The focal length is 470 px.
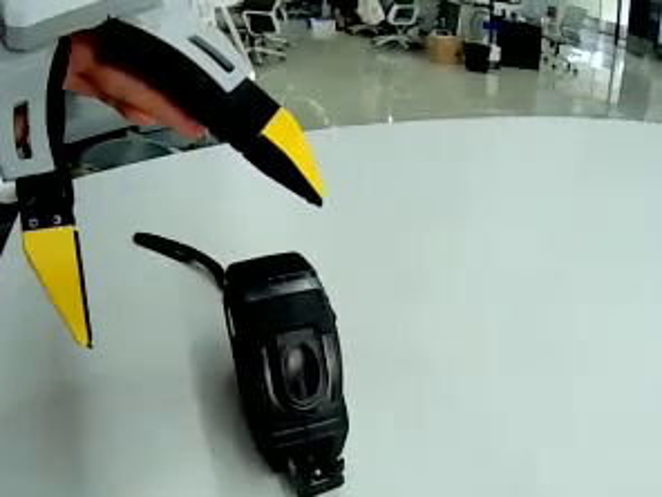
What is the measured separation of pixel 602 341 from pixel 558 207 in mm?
195

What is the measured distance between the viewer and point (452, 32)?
14.607ft

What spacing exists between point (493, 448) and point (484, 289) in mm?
136

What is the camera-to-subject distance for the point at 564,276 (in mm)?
358

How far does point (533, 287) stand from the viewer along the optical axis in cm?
34.3

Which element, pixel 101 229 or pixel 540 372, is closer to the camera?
pixel 540 372

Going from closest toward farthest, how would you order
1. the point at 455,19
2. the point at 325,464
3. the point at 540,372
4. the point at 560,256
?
the point at 325,464 → the point at 540,372 → the point at 560,256 → the point at 455,19

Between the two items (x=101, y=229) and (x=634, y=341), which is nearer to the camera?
(x=634, y=341)

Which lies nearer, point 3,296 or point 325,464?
point 325,464

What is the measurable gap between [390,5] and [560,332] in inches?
204.11

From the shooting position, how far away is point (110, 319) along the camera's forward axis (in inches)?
12.01

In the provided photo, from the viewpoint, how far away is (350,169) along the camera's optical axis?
1.660 ft

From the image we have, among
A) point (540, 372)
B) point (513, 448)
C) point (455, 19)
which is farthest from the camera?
point (455, 19)

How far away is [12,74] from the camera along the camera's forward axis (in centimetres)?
15.1

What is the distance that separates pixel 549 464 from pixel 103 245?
38.1cm

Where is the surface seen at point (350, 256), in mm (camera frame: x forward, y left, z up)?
(369, -15, -6)

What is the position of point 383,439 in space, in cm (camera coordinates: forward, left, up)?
(23.2, -3.0, -9.8)

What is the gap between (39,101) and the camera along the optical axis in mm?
157

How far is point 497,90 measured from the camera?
3664 millimetres

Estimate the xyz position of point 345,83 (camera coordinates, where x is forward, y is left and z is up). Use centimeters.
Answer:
(364.8, -15.6, 131.1)

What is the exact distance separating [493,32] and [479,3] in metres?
0.34

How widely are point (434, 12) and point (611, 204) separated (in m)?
4.94

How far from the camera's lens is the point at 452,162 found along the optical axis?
528 mm
